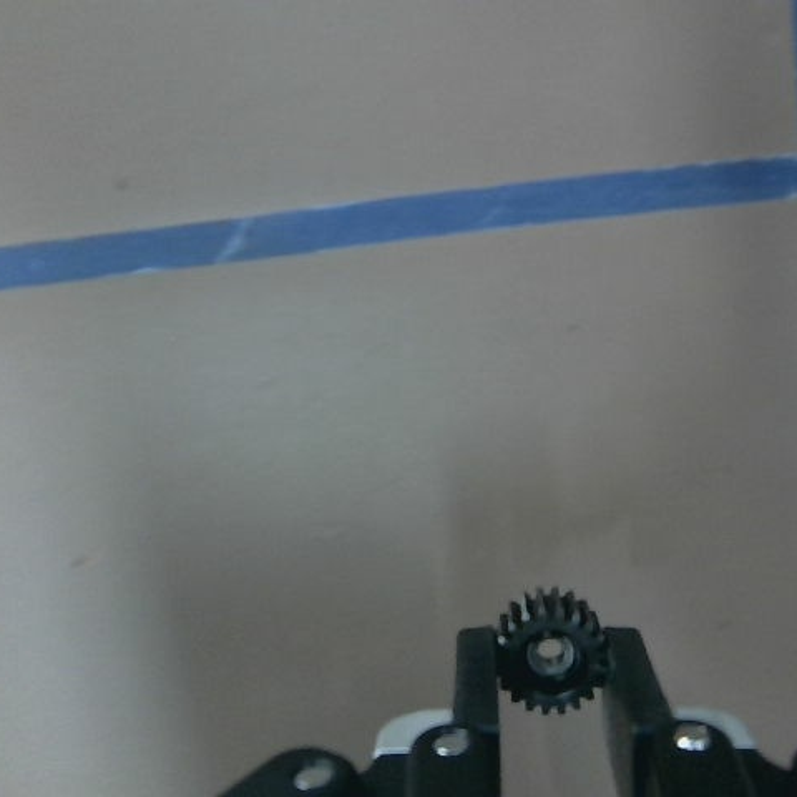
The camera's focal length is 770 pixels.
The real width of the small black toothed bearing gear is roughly 2 centimeters.
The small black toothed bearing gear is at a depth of 15 centimeters.
